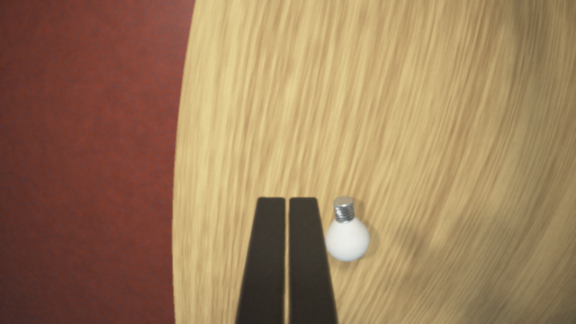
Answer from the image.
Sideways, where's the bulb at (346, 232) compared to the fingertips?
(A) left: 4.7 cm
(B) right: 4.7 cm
B
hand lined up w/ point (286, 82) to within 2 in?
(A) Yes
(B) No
A
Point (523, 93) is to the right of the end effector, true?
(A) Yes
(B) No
A
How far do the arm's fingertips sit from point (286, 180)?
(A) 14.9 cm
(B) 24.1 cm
A
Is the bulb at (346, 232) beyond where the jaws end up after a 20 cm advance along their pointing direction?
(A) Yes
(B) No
B
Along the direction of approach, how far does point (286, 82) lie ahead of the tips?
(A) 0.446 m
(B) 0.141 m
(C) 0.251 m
B
